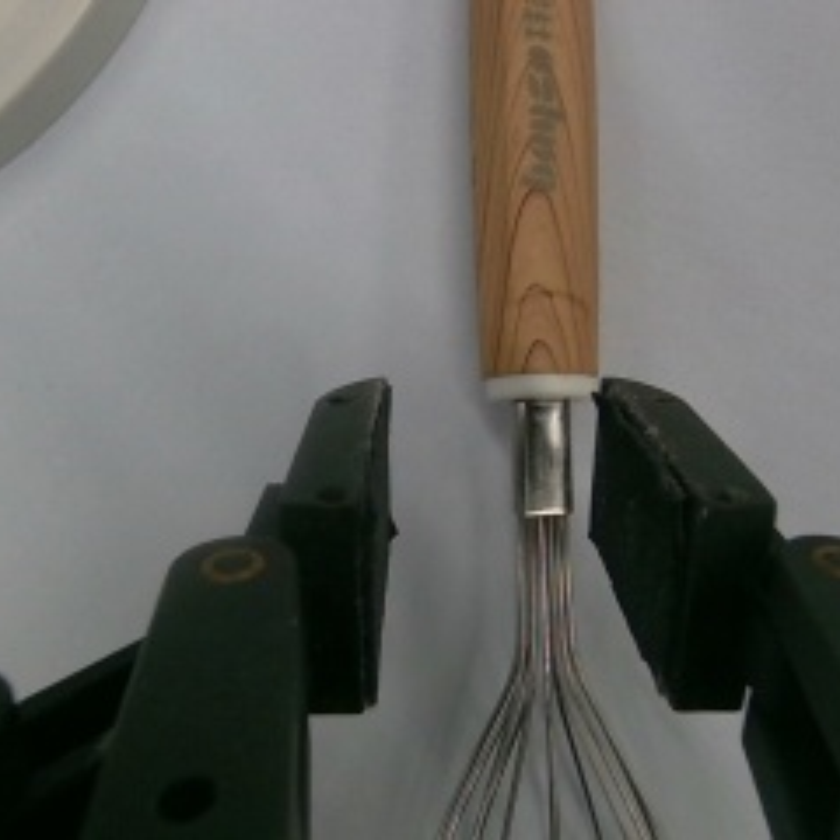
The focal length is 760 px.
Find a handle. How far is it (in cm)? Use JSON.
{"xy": [558, 201], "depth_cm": 12.7}
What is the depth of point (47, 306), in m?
0.150
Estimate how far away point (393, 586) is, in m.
0.150
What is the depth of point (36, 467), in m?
0.151
